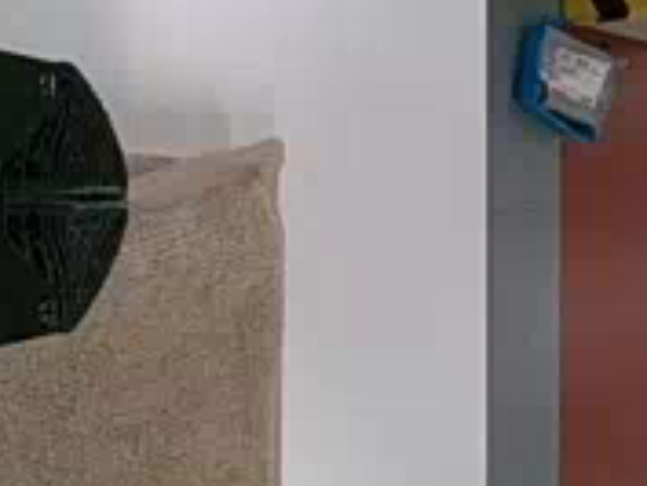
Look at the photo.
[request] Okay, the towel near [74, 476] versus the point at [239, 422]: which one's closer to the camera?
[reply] towel near [74, 476]
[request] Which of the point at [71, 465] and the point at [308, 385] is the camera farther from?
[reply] point at [308, 385]
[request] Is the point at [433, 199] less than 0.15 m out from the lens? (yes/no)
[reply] No
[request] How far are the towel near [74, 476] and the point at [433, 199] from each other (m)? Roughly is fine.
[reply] 0.19
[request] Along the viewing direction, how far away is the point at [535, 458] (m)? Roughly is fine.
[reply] 2.01
